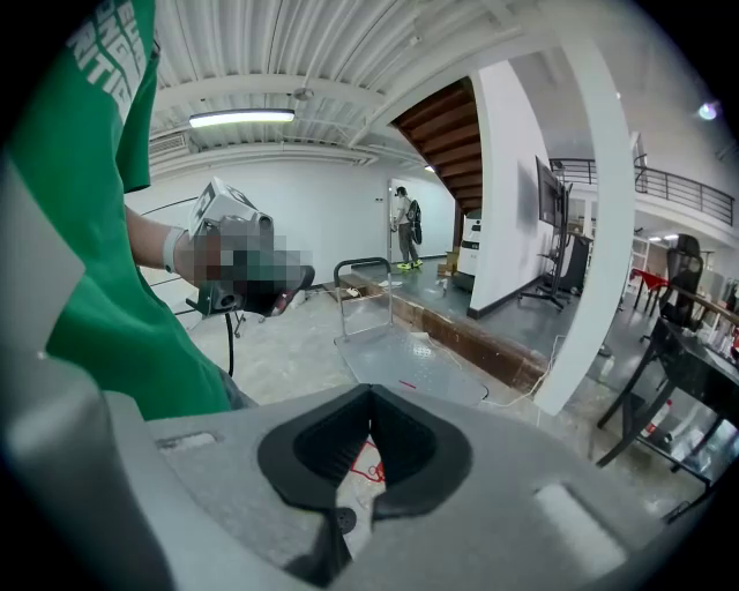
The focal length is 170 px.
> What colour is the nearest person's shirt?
Green with white lettering
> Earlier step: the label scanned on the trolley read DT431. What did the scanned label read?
The scanned label read DT431.
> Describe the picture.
A fisheye view past a gripper shows a person in a green shirt holding a device, with a flat platform trolley, a staircase, desks and another person in a large white-walled room.
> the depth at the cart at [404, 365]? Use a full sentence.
From where the picture was taken, the cart at [404, 365] is about 3.8 feet away.
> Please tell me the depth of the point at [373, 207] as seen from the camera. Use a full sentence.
In this image, the depth of the point at [373, 207] is roughly 11.6 feet.
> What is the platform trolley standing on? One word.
Floor
